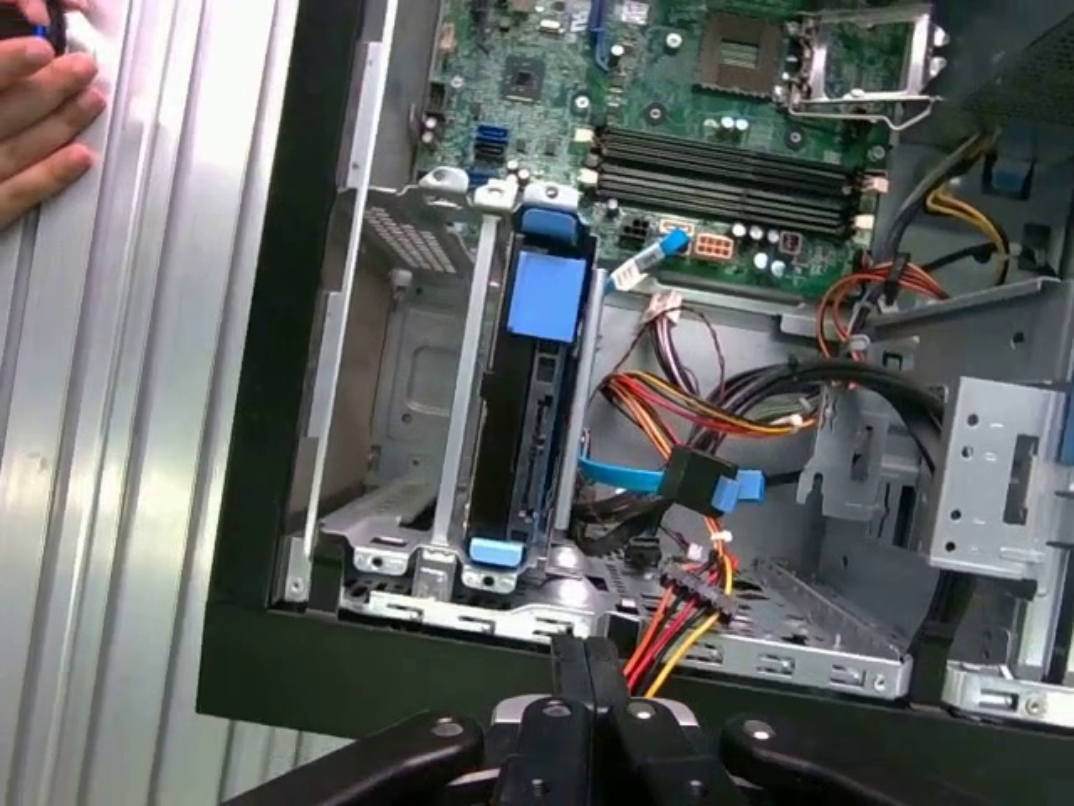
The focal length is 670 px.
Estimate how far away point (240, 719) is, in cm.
19.6
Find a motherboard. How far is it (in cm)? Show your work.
Location: (643, 104)
Endpoints: (426, 105), (886, 159)
Size in pixels = √((886 − 426)² + (159 − 105)²) = 463 px
Physical size ≈ 24.1 cm
Distance from the camera = focal length × physical size ÷ size in pixels = 670 × 24.1 ÷ 463 = 34.9 cm
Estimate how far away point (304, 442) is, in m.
0.199
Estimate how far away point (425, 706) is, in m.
0.196
